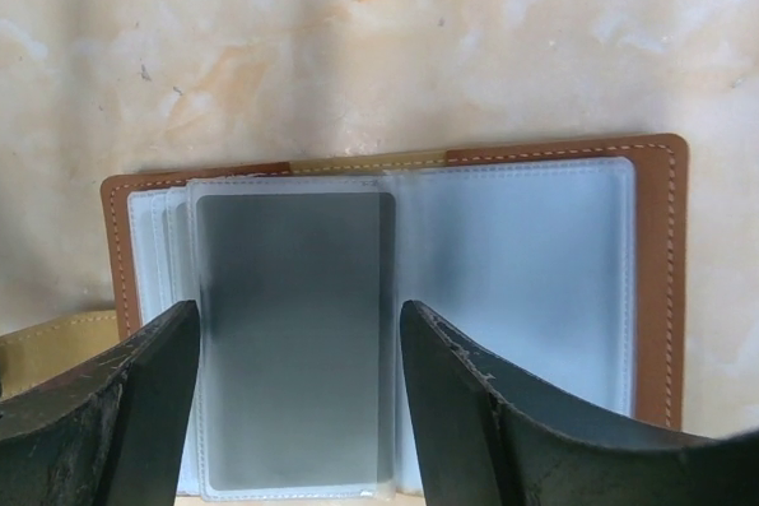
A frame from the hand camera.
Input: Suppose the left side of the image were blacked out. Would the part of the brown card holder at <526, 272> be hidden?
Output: no
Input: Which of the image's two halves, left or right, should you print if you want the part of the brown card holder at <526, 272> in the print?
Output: right
